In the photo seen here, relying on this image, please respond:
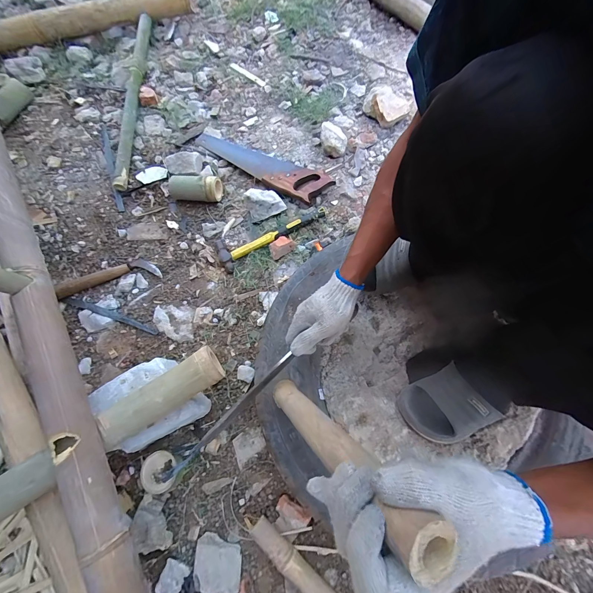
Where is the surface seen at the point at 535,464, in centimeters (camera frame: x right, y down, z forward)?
(37.8, 26.6, 46.5)

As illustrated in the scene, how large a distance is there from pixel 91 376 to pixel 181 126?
79.4 centimetres

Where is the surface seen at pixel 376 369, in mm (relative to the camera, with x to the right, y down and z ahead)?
(150, 136, 552)

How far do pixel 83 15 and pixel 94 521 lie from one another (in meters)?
1.53

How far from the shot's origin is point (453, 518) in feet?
0.61

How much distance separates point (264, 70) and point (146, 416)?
1.15 metres

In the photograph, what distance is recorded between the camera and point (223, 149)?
0.92 metres

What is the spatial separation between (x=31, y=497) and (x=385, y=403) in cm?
62.3

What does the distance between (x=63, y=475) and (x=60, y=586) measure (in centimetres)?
23.1

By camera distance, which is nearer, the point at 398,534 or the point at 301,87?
the point at 398,534

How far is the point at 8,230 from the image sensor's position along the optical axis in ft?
1.95

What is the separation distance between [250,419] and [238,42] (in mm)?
1314

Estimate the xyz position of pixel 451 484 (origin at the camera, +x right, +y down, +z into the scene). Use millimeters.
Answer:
(101, 123, 192)

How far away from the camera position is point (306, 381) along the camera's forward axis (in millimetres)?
519

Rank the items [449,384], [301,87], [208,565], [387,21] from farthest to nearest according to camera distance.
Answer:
[387,21] > [301,87] > [208,565] > [449,384]

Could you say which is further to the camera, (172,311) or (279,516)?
(172,311)

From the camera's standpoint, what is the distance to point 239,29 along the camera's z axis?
1.13m

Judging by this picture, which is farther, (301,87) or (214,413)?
(301,87)

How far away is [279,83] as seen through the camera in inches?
39.99

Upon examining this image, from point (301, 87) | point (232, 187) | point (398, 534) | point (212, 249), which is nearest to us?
point (398, 534)

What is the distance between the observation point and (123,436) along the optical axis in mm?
524

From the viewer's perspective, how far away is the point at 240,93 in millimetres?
1015

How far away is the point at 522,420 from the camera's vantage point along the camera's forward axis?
0.47 metres
